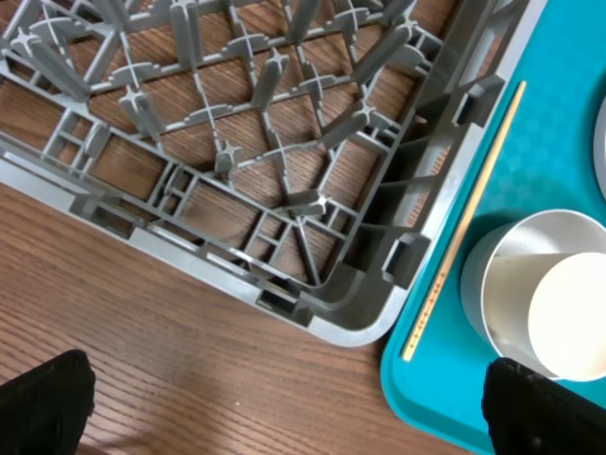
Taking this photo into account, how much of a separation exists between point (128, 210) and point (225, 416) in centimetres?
16.3

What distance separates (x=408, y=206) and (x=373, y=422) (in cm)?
18.0

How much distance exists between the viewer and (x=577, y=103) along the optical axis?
1.133 ft

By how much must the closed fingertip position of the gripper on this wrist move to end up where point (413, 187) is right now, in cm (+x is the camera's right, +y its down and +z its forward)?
(6.9, -5.7, 14.9)

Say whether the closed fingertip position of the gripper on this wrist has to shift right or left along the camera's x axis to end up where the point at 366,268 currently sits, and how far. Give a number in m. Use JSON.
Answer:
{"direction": "right", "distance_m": 0.043}

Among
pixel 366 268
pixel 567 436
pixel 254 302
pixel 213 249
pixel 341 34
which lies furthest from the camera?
pixel 341 34

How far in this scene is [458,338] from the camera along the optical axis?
329 millimetres

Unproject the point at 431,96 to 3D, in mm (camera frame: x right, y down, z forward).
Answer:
(89, -91, 287)

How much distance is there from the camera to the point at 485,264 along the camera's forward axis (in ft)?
0.943

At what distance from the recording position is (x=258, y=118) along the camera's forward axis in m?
0.293

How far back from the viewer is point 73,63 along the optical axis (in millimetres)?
263

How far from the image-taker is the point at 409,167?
0.271m

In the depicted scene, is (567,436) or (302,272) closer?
(567,436)

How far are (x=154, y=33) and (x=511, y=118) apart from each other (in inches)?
10.89

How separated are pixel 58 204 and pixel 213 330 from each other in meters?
0.149

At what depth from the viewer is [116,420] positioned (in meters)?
0.281

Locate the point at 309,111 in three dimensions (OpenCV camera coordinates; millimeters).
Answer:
(5, -85, 302)

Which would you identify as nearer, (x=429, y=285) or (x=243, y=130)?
(x=243, y=130)

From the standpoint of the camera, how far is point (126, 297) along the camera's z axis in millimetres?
280

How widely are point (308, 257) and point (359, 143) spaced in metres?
0.092

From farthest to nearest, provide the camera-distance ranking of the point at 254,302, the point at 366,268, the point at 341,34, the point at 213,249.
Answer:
the point at 341,34 → the point at 213,249 → the point at 366,268 → the point at 254,302

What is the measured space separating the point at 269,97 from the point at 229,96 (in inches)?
1.84

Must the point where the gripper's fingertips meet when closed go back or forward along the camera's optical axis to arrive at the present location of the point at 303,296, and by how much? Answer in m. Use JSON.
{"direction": "forward", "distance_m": 0.166}

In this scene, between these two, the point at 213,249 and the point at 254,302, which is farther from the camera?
the point at 213,249

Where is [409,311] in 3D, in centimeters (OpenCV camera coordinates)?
(8.0, 6.3, 31.0)

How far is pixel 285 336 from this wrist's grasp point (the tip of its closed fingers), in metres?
0.213

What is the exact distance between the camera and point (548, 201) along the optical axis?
1.121 feet
